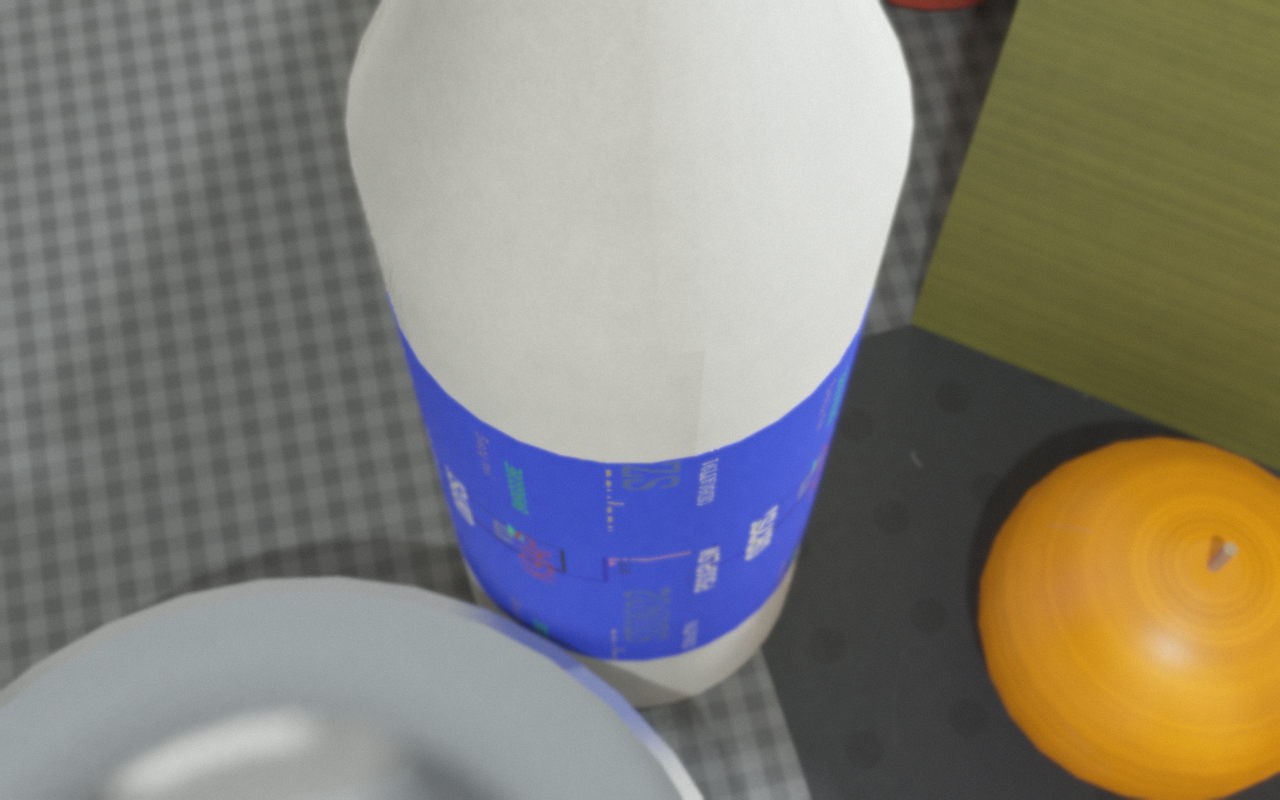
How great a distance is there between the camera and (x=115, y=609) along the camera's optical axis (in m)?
0.39

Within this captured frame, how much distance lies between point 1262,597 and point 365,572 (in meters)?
0.20

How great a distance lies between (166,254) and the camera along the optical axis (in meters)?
0.43

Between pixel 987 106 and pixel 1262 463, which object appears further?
pixel 1262 463

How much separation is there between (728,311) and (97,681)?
18.9cm

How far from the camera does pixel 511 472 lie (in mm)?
263

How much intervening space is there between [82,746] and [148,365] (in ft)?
0.35

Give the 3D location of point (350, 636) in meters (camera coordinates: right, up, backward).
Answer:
(-0.060, -0.049, -0.351)

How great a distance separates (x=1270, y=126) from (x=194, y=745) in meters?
0.25

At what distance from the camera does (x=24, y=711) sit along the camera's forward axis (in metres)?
0.33

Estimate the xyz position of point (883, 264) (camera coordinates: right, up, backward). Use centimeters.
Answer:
(6.2, 3.4, -43.0)

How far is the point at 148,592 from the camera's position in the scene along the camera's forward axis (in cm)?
39.5

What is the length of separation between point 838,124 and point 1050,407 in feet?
0.74

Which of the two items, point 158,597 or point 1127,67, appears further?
point 158,597

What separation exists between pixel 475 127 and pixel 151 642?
0.18 m

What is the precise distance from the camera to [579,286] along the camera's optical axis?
0.21 metres

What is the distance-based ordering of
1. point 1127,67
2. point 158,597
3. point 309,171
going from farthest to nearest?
point 309,171, point 158,597, point 1127,67

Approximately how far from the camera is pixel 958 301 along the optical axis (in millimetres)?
404

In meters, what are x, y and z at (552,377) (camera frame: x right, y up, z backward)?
(-0.011, 0.003, -0.222)

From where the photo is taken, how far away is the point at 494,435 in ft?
0.83

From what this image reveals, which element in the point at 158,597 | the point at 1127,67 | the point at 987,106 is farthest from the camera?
the point at 158,597

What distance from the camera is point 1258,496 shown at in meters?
0.34

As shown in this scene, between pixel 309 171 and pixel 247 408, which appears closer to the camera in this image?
pixel 247 408
